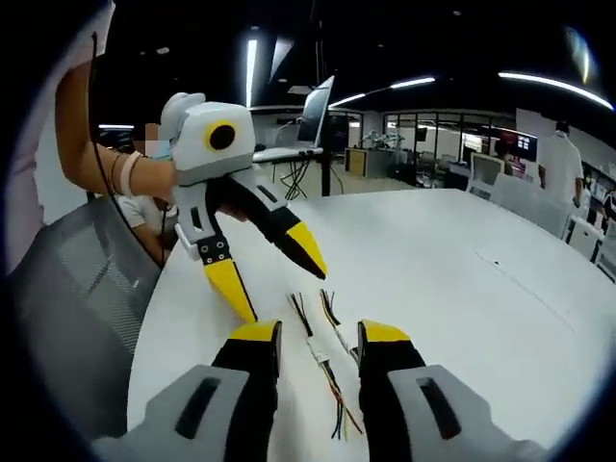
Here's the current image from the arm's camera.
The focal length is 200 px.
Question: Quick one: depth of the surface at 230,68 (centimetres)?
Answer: 292.2

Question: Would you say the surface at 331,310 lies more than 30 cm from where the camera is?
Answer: No

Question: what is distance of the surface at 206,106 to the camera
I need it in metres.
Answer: 0.132

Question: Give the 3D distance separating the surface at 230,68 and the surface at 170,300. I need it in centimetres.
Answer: 471.6

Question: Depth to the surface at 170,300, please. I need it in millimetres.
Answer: 225

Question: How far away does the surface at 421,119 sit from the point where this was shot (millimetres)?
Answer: 4463

